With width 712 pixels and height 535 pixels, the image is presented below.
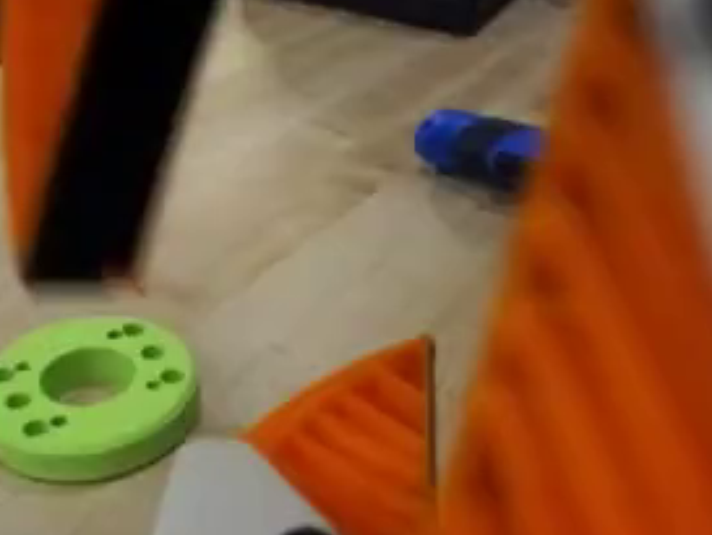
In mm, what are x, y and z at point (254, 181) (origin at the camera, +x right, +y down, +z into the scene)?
(-61, -52, 590)

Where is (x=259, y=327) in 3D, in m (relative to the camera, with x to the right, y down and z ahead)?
(-0.046, 0.030, 0.467)

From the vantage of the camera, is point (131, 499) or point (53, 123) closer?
point (53, 123)

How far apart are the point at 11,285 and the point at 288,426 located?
1.315ft

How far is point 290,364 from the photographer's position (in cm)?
44.4

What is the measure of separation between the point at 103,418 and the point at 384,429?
27.9cm

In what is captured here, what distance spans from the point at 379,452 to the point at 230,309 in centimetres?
36.2

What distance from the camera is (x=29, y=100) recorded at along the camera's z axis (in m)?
0.177

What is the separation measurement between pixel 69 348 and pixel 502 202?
10.80 inches

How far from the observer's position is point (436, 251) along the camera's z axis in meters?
0.527

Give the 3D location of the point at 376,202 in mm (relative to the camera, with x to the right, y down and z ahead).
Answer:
(13, -38, 572)

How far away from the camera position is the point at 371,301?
0.488 metres

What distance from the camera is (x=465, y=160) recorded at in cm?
57.8

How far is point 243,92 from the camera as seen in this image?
69.5 centimetres

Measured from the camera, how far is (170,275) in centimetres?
50.2

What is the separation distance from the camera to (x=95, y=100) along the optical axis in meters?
0.175

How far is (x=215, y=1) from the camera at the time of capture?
179 millimetres

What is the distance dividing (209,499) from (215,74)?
2.090ft

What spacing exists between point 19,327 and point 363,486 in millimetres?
382
